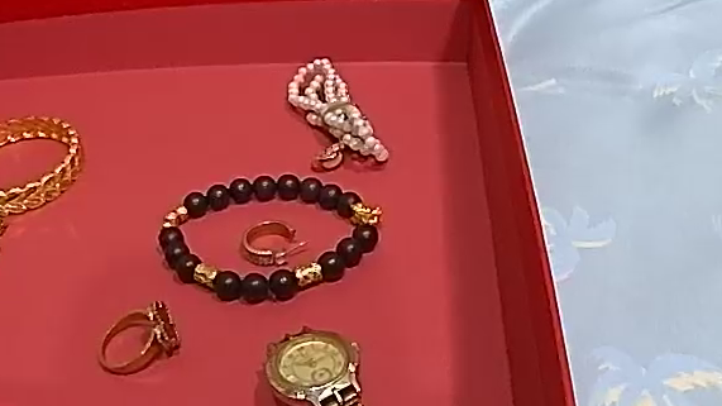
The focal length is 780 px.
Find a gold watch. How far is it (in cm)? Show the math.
Position in the image: (309, 367)
Endpoints: (266, 376), (357, 376)
Size in pixels = 357 - 266 = 91 px
Physical size: about 2.2 cm
Distance = focal length * physical size / size in pixels = 780 * 2.2 / 91 = 18.9 cm
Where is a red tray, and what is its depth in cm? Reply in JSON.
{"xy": [168, 70], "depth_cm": 33.5}
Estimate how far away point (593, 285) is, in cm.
23.1
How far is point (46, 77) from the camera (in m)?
0.337
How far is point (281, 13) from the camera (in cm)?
32.4
